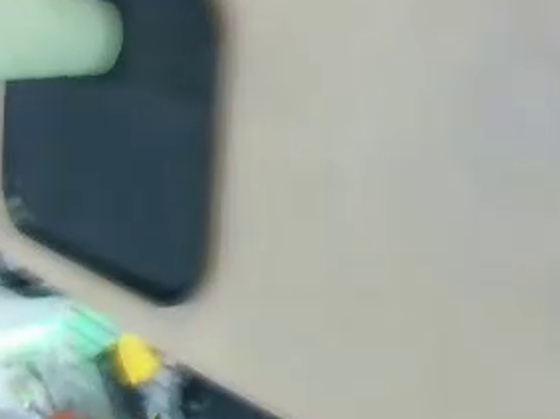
Out of point (143, 207) and point (372, 26), which one is the farther away?
Answer:
Point (143, 207) is further away.
depth from camera for point (404, 352)
Answer:
Roughly 426 millimeters.
Is point (290, 344) more than 200 millimeters from where the picture was taken? Write 1 for yes and 0 for no.
Answer:
1
Range to point (247, 42)?
Answer:
Approximately 487 millimeters.
What is the distance between the camera and point (90, 64)?
Answer:
I'd say 583 millimeters.
Depth to point (82, 167), please.
Answer:
It's about 633 millimeters away.
